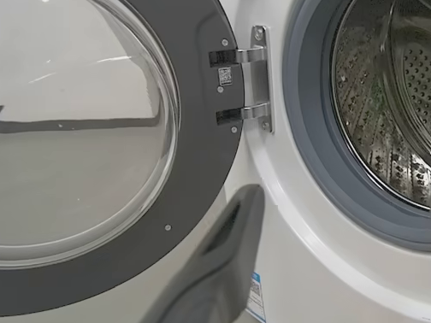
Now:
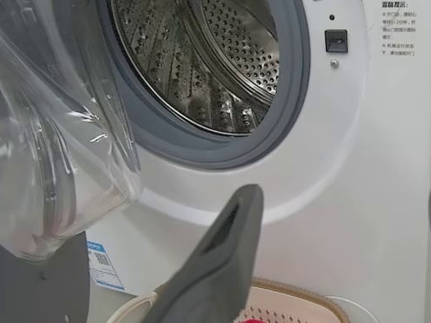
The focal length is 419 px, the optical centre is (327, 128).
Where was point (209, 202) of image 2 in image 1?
[377, 273]
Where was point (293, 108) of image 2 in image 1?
out of view
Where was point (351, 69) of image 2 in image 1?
out of view
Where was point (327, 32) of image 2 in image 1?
out of view
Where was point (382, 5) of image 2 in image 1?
out of view
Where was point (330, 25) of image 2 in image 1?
out of view
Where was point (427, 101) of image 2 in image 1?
out of view
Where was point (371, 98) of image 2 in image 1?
out of view
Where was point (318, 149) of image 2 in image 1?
out of view
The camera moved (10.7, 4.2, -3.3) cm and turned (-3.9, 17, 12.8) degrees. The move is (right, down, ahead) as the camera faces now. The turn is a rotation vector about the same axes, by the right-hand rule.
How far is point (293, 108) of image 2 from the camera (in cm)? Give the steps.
In image 1: out of view, so can't triangulate
Depth by eye ≈ 44.4 cm
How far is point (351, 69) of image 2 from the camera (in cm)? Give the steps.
In image 1: out of view, so can't triangulate
Depth by eye ≈ 40.4 cm
